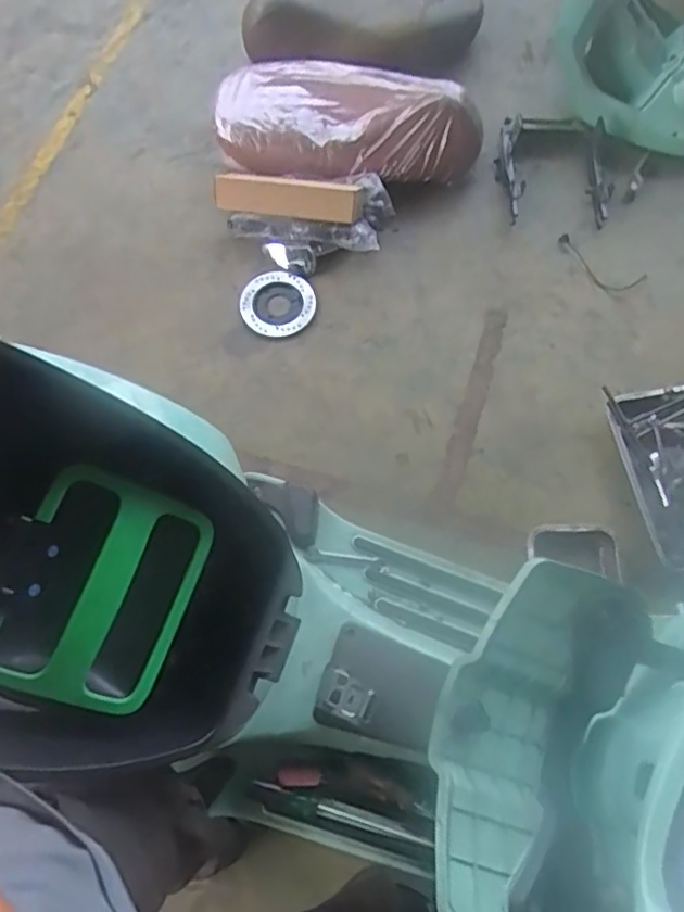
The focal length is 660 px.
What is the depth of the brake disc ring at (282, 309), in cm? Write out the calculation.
Edges: (238, 304), (317, 304)
True span ~ 17.6 cm
Span in the image = 317 - 238 = 79 px
Distance from the camera = focal length * true span / span in the image = 660 * 17.6 / 79 = 147.0 cm
